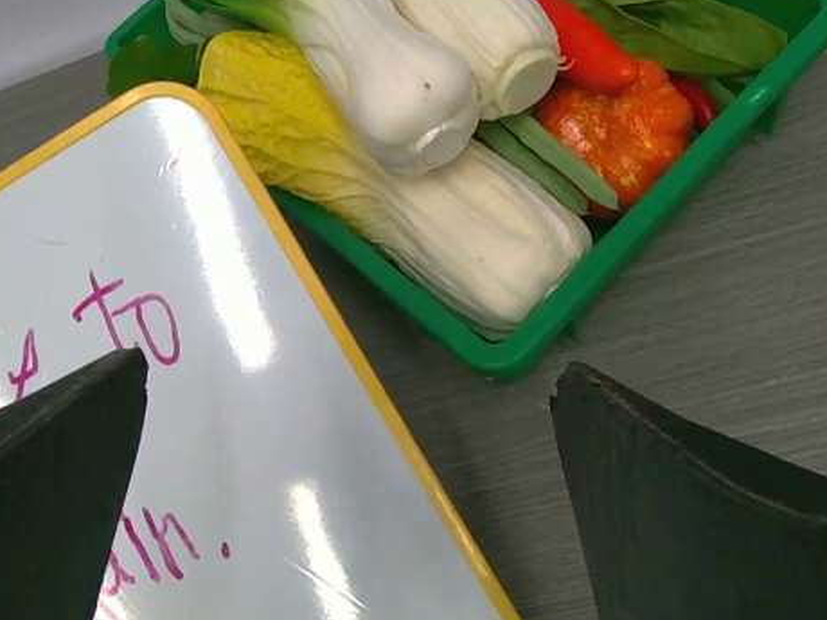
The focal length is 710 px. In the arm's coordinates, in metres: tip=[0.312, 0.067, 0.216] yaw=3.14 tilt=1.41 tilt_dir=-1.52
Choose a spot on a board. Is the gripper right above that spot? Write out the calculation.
Board: pixel (297, 574)
Where the gripper would land: (503, 547)
Gap right in the picture ≈ -0.065 m
Gap up in the picture ≈ -0.019 m
Picture right, in the arm's axes = (cos(yaw), sin(yaw)) = (cos(3.14), sin(3.14)) = (-1.000, 0.002)
Picture up, in the arm's axes = (-sin(yaw), cos(yaw)) = (-0.002, -1.000)
Move = gap right × picture right + gap up × picture up = -0.065 × (-1.000, 0.002) + (-0.019) × (-0.002, -1.000) = (0.065, 0.019) m
Target = tip + move = (0.312, 0.067) + (0.065, 0.019) = (0.377, 0.086) m
Length of the move = √(0.065² + 0.019²) = 0.068 m
Lined up (within 0.02 m)? 0.068 ≥ 0.02, so no
